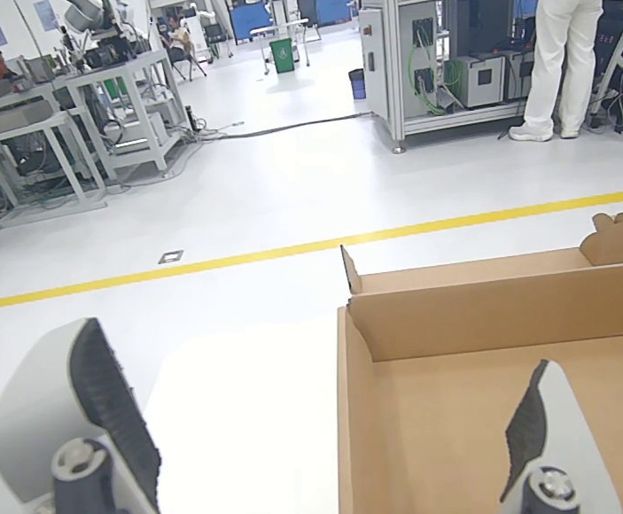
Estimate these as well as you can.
Tell which is farther away: pixel (531,315) or pixel (130,274).
=> Measured from the camera, the farther of pixel (531,315) and pixel (130,274) is pixel (130,274).
Estimate the distance between the camera and pixel (391,128). Report lengths in m.
=> The image puts pixel (391,128) at a depth of 3.07 m.
Estimate the extra distance from the camera to pixel (179,15) compared with pixel (59,70). Report lengths in m.
=> Depth-wise, pixel (179,15) exceeds pixel (59,70) by 2.50 m.
Give the 3D distance separating pixel (391,128) and pixel (531,315). Report lengths in m.
=> Between pixel (391,128) and pixel (531,315), the distance is 2.88 m.
Pixel (547,145) or pixel (477,309): which one is farther away from the camera?
=> In this photo, of pixel (547,145) and pixel (477,309), the more distant one is pixel (547,145).
Between pixel (59,70) and pixel (547,145), what's the distance, in m?
=> As the crow flies, pixel (59,70) to pixel (547,145) is 3.68 m.
What's the spatial distance between pixel (179,15) and pixel (477,309), in m?
=> The direct distance between pixel (179,15) and pixel (477,309) works out to 6.87 m.
